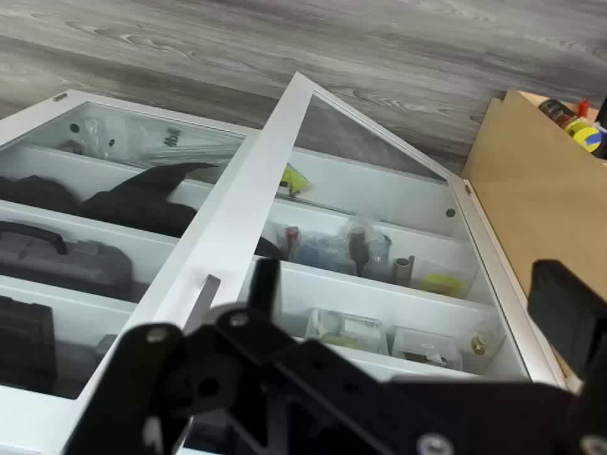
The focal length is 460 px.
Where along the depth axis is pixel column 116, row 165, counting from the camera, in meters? about 1.174 meters
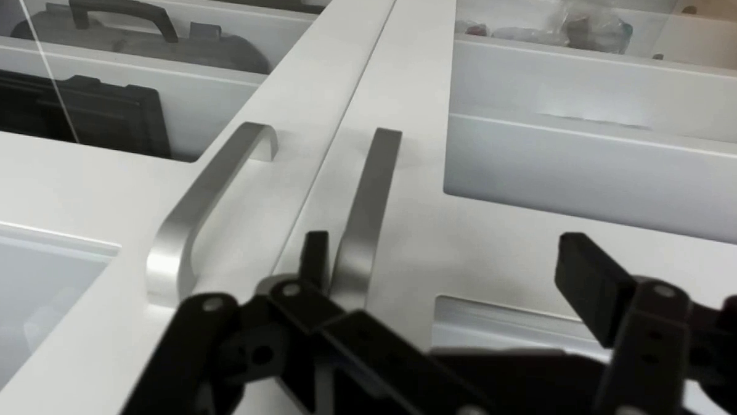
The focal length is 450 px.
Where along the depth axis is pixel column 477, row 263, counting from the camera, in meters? about 0.200 meters
